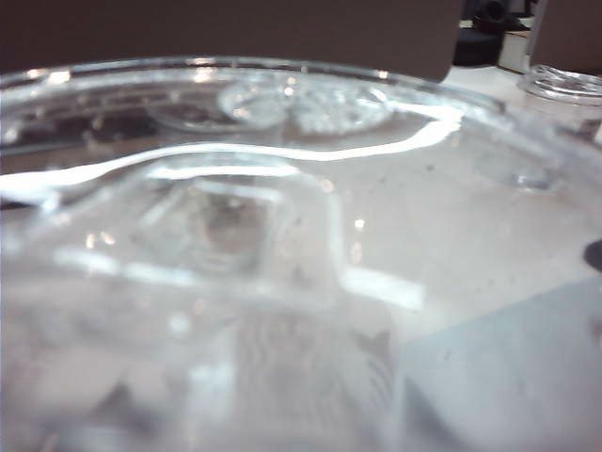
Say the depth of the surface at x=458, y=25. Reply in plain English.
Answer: The camera sees the surface at x=458, y=25 at a depth of 68.1 cm.
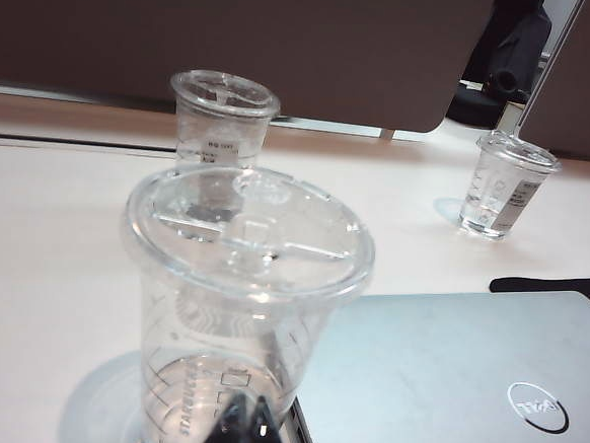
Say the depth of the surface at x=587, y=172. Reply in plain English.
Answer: The camera sees the surface at x=587, y=172 at a depth of 99.9 cm.
